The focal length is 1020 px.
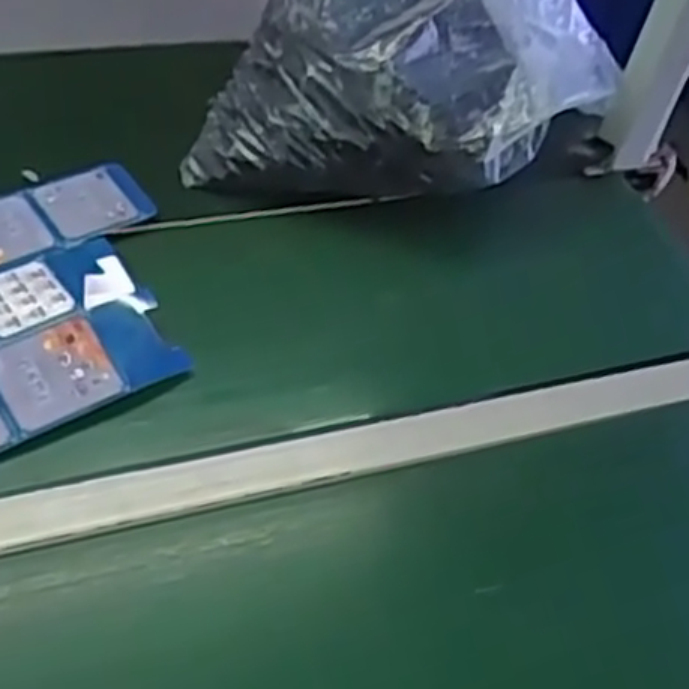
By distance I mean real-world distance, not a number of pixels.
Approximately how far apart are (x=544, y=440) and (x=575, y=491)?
0.048 metres

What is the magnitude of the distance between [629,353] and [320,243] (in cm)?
33.7

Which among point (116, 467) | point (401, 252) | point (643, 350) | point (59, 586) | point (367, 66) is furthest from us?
point (401, 252)

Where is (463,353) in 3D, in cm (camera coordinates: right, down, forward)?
(12.7, 1.0, 109.7)

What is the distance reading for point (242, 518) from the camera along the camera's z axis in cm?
70.8

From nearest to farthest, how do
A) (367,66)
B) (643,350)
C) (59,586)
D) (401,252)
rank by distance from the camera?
(59,586)
(367,66)
(643,350)
(401,252)

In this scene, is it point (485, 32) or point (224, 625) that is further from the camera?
point (485, 32)

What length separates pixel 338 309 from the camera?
1.111m

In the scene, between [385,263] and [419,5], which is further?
[385,263]

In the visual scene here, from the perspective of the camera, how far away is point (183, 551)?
2.248 ft

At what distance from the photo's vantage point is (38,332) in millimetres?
755

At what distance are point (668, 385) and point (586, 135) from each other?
13.28 inches

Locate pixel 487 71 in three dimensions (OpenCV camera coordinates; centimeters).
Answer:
(12.6, -24.2, 90.7)

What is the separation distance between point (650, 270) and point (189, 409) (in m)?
0.465

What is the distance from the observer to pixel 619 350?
0.990 m

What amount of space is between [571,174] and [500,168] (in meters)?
0.161

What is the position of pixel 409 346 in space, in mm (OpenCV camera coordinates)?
(70, 2, 1111)

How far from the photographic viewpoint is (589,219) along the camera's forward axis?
1015mm

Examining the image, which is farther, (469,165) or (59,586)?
(469,165)

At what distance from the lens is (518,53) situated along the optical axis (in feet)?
3.016

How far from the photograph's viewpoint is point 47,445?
72.3 centimetres

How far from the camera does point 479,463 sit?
795 millimetres

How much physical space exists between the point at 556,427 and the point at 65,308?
0.390 metres
